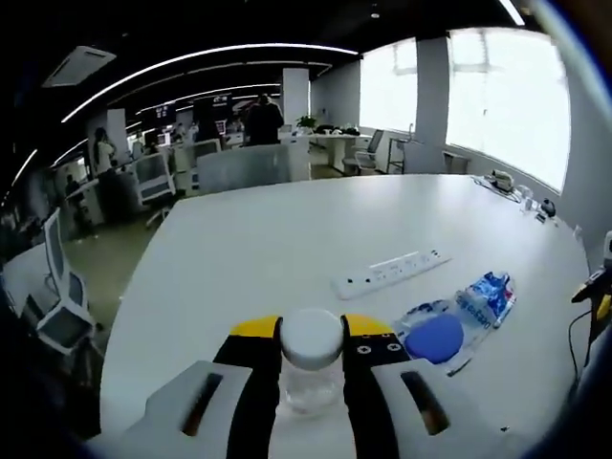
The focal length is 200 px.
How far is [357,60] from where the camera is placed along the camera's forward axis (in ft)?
10.964

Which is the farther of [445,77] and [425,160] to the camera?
[445,77]

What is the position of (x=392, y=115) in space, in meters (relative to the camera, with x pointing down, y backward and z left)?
(-2.019, -3.031, -1.451)

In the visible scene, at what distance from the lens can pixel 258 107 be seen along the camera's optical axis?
6.760ft

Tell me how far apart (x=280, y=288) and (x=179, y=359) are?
0.211 meters

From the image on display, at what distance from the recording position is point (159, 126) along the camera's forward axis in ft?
7.137

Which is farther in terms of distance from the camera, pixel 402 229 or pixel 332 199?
pixel 332 199

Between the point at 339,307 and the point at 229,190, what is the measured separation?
2.370 ft

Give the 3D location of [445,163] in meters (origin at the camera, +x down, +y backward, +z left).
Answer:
(-0.509, -1.289, -1.053)

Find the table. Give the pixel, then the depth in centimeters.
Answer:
(239, 257), 40.5 centimeters

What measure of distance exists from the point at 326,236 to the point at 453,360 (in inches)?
14.64

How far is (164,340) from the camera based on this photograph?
21.4cm

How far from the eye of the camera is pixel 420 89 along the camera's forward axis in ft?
7.202

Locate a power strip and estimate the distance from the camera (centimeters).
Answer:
(390, 273), 36.1 centimeters

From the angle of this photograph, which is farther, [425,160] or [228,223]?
[425,160]

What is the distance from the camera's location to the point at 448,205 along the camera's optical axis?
650 millimetres

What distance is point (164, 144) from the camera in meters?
2.352

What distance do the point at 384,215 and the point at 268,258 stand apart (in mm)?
357

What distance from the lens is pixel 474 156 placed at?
1748 mm
